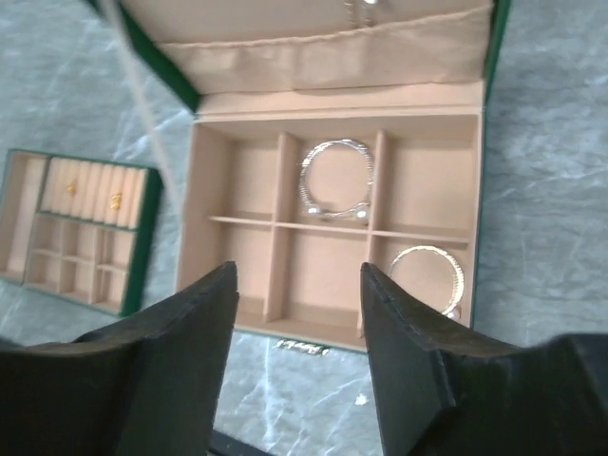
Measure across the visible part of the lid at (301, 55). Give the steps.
Actual size ≈ 23.3 cm
Endpoints: (140, 55), (496, 55)
Size in the image = 496 - 140 = 356 px
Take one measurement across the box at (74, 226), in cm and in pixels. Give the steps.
Actual size ≈ 15.3 cm
Endpoints: (62, 296), (86, 159)
Size in the image = √((86 - 62)² + (296 - 159)²) = 139 px
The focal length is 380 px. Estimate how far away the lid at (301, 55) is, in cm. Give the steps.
Depth = focal length × actual size / size in the image = 380 × 23.3 / 356 = 24.9 cm
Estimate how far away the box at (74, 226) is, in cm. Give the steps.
Depth = focal length × actual size / size in the image = 380 × 15.3 / 139 = 41.8 cm
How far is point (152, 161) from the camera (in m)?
0.401
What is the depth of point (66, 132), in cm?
44.7
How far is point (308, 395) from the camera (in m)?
0.325
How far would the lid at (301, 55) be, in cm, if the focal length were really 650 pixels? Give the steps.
Depth = focal length × actual size / size in the image = 650 × 23.3 / 356 = 42.5 cm
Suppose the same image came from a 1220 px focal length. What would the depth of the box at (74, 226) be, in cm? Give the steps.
Depth = focal length × actual size / size in the image = 1220 × 15.3 / 139 = 134.3 cm
